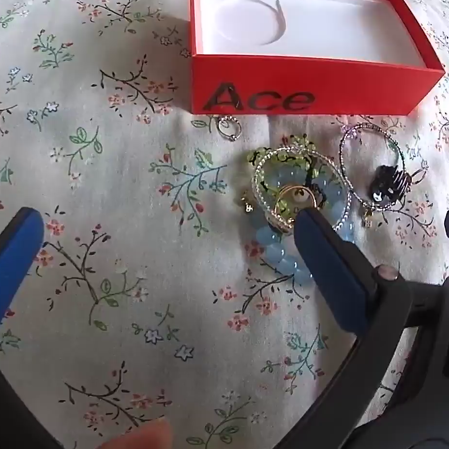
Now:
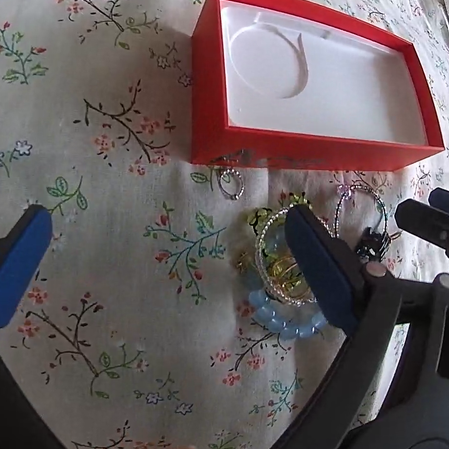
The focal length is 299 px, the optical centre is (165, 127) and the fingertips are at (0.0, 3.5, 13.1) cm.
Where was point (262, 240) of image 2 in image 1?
[259, 172]
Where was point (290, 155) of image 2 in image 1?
[274, 86]
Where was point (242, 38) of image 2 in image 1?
[223, 8]
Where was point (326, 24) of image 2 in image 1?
out of view
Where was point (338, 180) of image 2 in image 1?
[341, 122]
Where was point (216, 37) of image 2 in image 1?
[192, 3]
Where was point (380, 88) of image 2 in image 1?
[367, 31]
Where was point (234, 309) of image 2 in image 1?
[241, 247]
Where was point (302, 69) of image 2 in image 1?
[282, 23]
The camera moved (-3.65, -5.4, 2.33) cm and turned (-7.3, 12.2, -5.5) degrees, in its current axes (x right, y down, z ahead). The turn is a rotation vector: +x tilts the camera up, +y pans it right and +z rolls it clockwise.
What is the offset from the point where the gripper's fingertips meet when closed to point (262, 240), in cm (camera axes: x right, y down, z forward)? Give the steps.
Match in image 1: (259, 172)
Lens distortion: too large to triangulate
Depth by eye ≈ 15.0 cm
Right of the camera ≈ 5.3 cm
Down from the camera ≈ 6.3 cm
From the fingertips = (right, down, depth) - fingertips = (5.3, 6.3, 15.0) - (0.0, 3.5, 13.1) = (5.3, 2.8, 1.9) cm
Would the fingertips close on that exact spot? no
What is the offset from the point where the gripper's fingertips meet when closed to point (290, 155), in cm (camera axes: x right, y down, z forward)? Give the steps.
Match in image 1: (274, 86)
Lens distortion: small
Without the rotation = (274, 86) rotated by (7.3, -12.2, 5.5) degrees = (213, 57)
Shift in y = 57 - 155 = -98 px
Pixels from centre = 57 - 127 = -70 px
Depth = (focal length · move down - pixels from centre · move ahead) / shift = (299 · (-5.4) - (-70) · 2.33) / (-98) = (-1614.6 - (-163.1)) / (-98) = -1451.5 / (-98) = 14.8 cm
Right of the camera ≈ 6.6 cm
Down from the camera ≈ 1.5 cm
From the fingertips = (right, down, depth) - fingertips = (6.6, 1.5, 14.8) - (0.0, 3.5, 13.1) = (6.6, -2.0, 1.7) cm
Would the fingertips close on that exact spot? no
